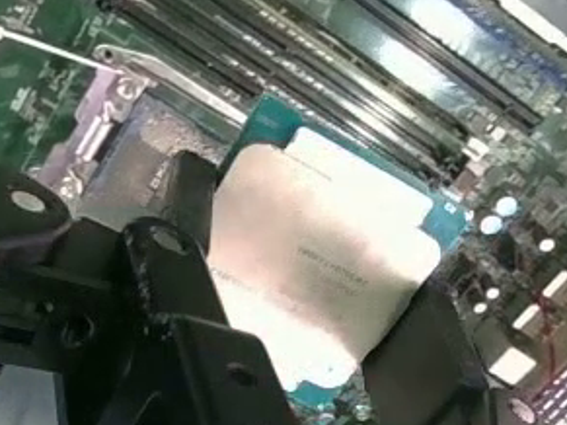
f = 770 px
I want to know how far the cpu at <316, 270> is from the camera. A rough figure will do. 14 centimeters.
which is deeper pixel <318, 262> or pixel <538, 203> Pixel <538, 203>.
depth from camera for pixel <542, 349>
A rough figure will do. 32 centimeters.
